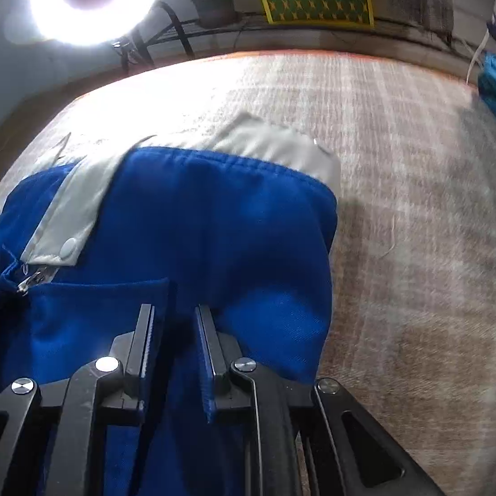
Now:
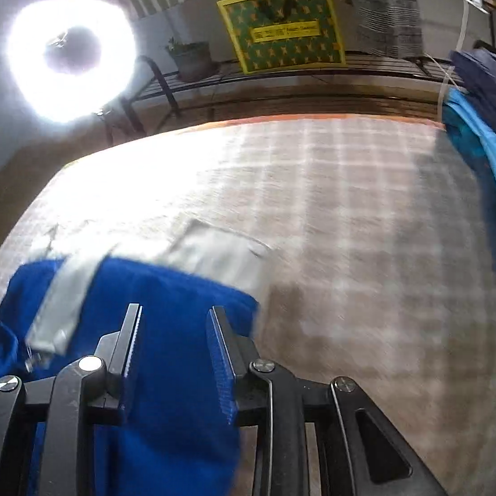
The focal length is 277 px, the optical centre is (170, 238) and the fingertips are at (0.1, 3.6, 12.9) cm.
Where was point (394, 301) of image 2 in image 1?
[458, 232]
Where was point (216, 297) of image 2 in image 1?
[286, 182]
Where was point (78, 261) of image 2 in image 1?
[96, 158]
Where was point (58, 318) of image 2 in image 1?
[68, 222]
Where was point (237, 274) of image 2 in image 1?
[307, 162]
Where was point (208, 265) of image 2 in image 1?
[270, 151]
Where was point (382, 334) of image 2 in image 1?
[450, 264]
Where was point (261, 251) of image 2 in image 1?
[327, 153]
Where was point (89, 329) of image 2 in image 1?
[110, 235]
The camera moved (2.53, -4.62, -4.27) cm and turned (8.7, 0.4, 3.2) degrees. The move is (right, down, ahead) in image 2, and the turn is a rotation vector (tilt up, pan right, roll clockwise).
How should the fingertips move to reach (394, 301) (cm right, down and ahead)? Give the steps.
Same point in image 1: (458, 232)
Lens distortion: too large to triangulate
Estimated depth ≈ 15.2 cm
Right of the camera ≈ 16.8 cm
Down from the camera ≈ 4.7 cm
From the fingertips = (right, down, depth) − fingertips = (16.8, 4.7, 15.2) − (0.1, 3.6, 12.9) = (16.7, 1.1, 2.3) cm
Would closing now pinch that exact spot? no
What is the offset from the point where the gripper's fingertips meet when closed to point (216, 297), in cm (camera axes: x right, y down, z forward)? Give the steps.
Same point in image 1: (286, 182)
Lens distortion: significant, but it mostly cancels in the depth
Without the rotation = (286, 182) rotated by (-8.7, -0.4, -3.2) degrees = (279, 219)
Parallax in y = 219 − 297 = -78 px
Pixels from centre = 219 − 238 = -19 px
Depth = (focal length × move down − pixels from centre × move ahead) / parallax = (277 × (-4.62) − (-19) × (-4.27)) / (-78) = (-1279.74 − 81.13) / (-78) = -1360.87 / (-78) = 17.4 cm
Right of the camera = (x − centre x) × depth / focal length = (216 − 170) × 17.4 / 277 = 2.9 cm
Down from the camera = (y − centre y) × depth / focal length = (297 − 238) × 17.4 / 277 = 3.7 cm
From the fingertips = (right, down, depth) − fingertips = (2.9, 3.7, 17.4) − (0.1, 3.6, 12.9) = (2.8, 0.1, 4.5) cm
Would closing now pinch that exact spot? no
